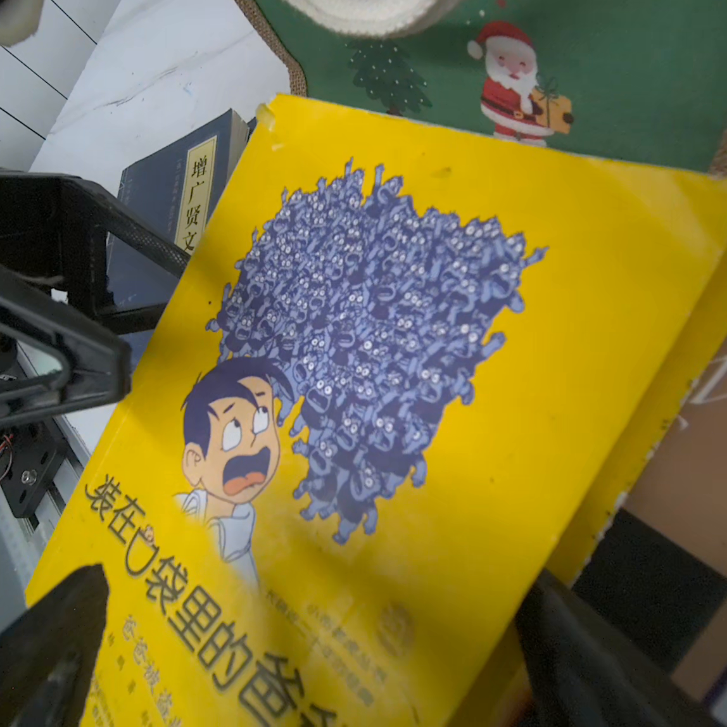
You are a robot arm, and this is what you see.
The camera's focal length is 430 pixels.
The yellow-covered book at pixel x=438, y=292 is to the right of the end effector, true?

yes

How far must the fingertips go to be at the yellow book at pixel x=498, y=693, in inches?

1.7 inches

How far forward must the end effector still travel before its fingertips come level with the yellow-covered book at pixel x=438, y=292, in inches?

1.6 inches

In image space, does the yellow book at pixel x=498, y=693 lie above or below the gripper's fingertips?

below

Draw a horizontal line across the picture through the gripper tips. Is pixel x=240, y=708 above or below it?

below

